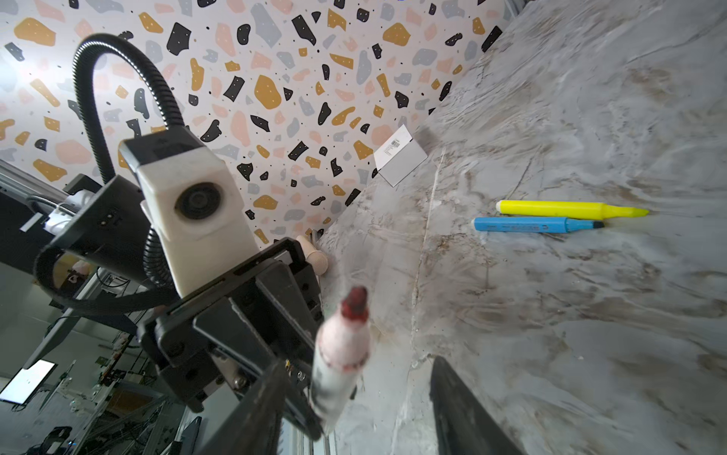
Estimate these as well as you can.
Relative to the TCP, is the blue pen at pixel column 530, row 226 off to the right? Answer yes or no.

Yes.

Relative to the TCP, is the yellow pen at pixel column 566, row 208 off to the right? Answer yes or no.

Yes.

Give the along-axis distance from the fingertip plane to the yellow pen at pixel column 566, row 208.

0.167 m.

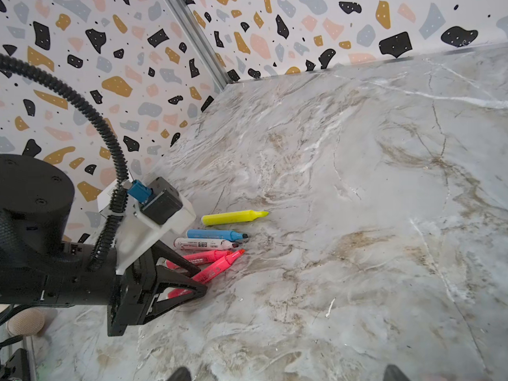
Relative to the TCP, is the red-orange pen cap at pixel column 231, row 259 off to the right? Answer yes or no.

No.

Relative to the TCP, is the pens at pixel column 232, row 217 off to the right? Answer yes or no.

No.

Give the along-axis distance from the fingertip plane to the red-orange pen cap at pixel column 231, row 259.

0.233 m.

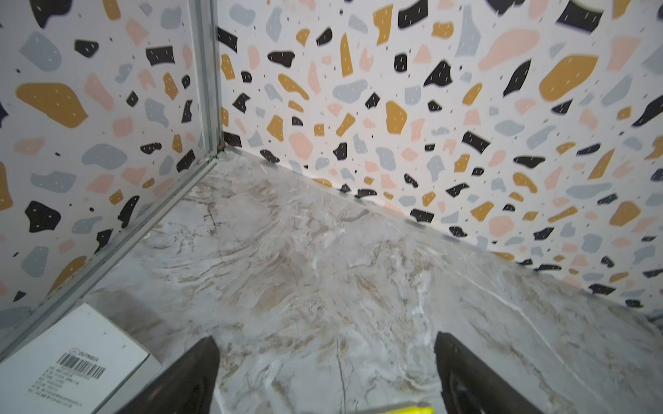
Relative to the TCP, is the white barcoded box at pixel column 71, row 361 off to the right? Answer yes or no.

No.

Give the along-axis distance from the fingertip plane to the white barcoded box at pixel column 71, row 361.

0.071 m.

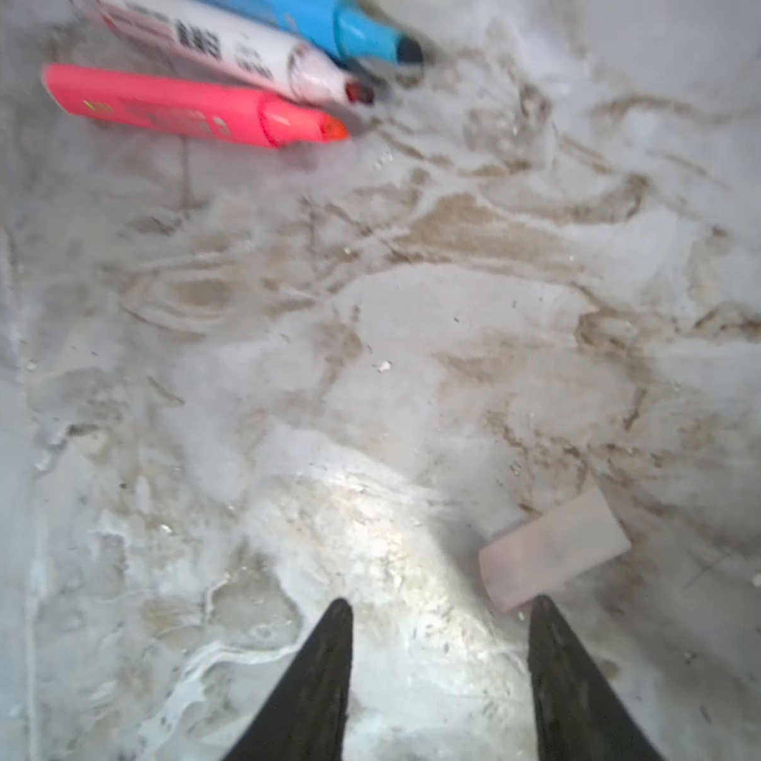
Relative to the TCP, is the white-barrelled pen off to the right? Answer yes or no.

No.

Give the along-axis distance from the fingertip plane to the white-barrelled pen.

0.092 m.

